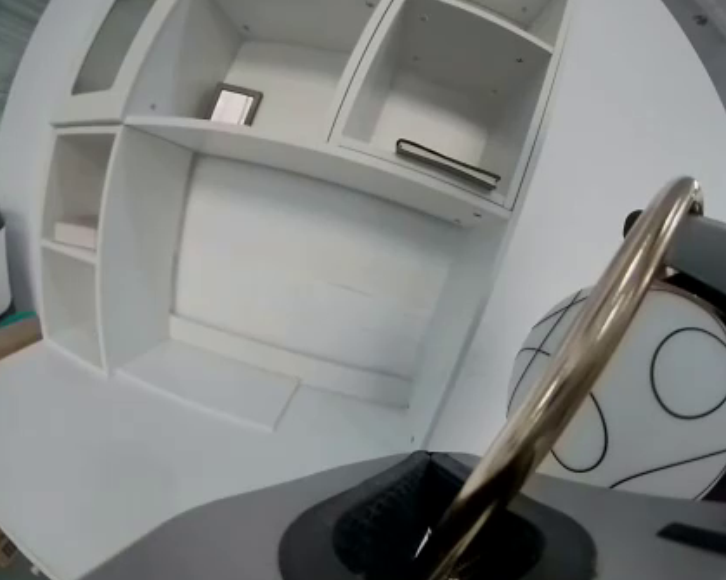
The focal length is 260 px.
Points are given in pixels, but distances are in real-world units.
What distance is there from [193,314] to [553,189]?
0.998 m

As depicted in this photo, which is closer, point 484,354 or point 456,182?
point 456,182

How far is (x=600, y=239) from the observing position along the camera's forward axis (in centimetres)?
54.7

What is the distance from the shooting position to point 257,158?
1.800 ft

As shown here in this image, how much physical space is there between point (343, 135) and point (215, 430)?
1.782 feet

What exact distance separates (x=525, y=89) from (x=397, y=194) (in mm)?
320

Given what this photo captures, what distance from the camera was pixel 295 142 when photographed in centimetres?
36.2

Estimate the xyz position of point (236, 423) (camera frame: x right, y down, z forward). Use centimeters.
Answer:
(-26.2, 25.3, 47.4)

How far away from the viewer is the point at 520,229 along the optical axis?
571mm

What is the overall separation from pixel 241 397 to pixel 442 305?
49.5 cm

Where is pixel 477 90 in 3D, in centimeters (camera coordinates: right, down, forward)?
(23.4, -47.1, 49.8)

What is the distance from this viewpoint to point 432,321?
24.57 inches

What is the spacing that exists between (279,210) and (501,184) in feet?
1.583

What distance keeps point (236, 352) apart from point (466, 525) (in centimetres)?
72.0

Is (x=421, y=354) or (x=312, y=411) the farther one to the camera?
(x=421, y=354)

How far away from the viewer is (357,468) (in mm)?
82

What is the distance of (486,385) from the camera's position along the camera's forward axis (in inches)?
25.53

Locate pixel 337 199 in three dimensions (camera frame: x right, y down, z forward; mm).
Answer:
(-64, -208, 611)

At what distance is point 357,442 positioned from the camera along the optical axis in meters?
0.505

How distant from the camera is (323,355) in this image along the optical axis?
0.673m

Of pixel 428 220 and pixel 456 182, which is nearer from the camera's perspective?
pixel 456 182
